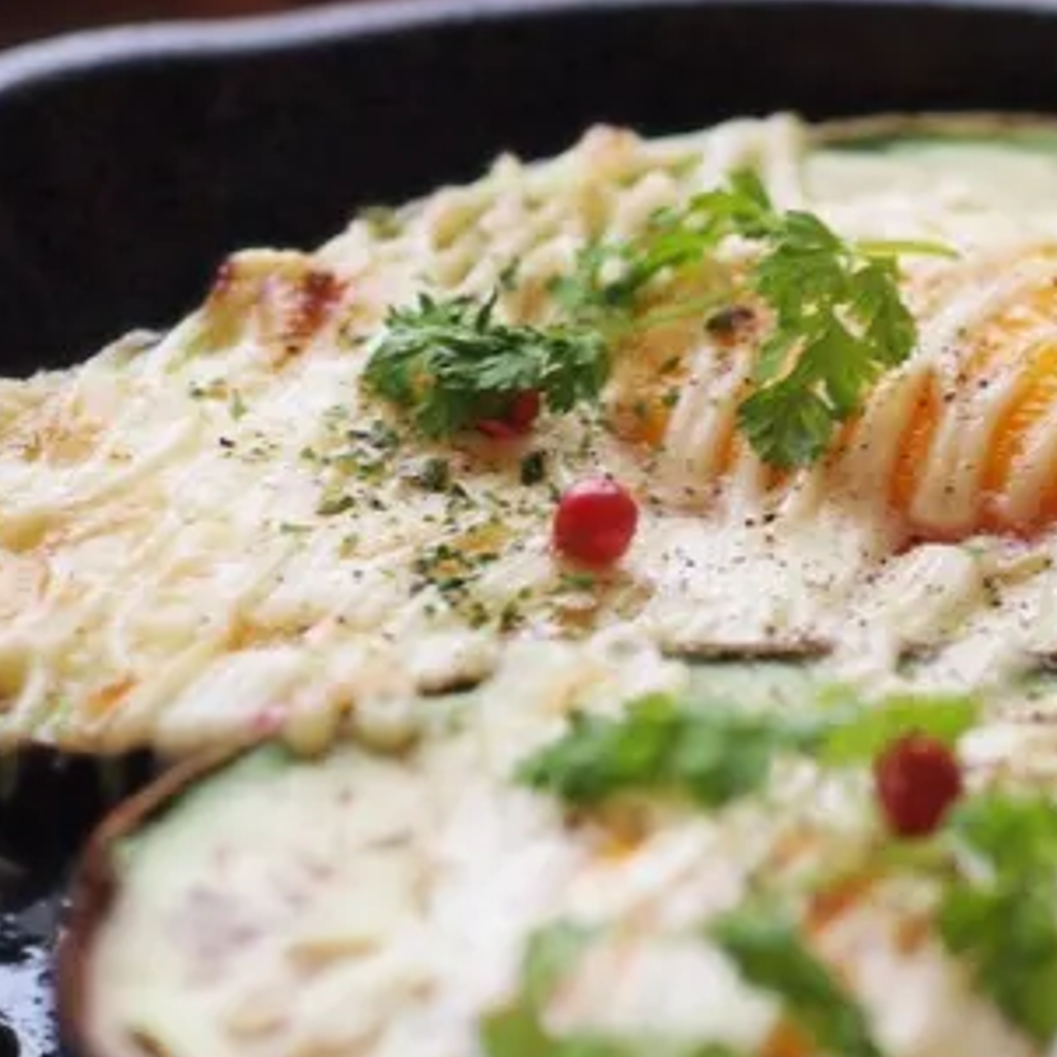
Input: What's the spatial distance between pixel (453, 341) and the melted cheese topping near (922, 526)? Round it.
Output: 3 centimeters
Input: The parsley garnish near (617, 285) from pixel (537, 883), distance? Round it.
Output: 5 centimeters
Input: The melted cheese topping near (922, 526) — depth? Round it.
Output: 41 centimeters
Input: Work out which of pixel (1030, 155) and pixel (537, 883) is closer to the camera.
Output: pixel (537, 883)
Input: Estimate the real-world distance between pixel (1030, 155) and pixel (719, 579). Round it.
Output: 5 centimeters
Input: Tell me the distance between the camera and pixel (719, 579). Round it.
Output: 40 centimeters
Input: Depth to the parsley garnish near (617, 285), please. Round it.
Output: 42 centimeters
Input: Let me know whether pixel (453, 341) is farther from the camera than 80 centimeters.
Output: nope
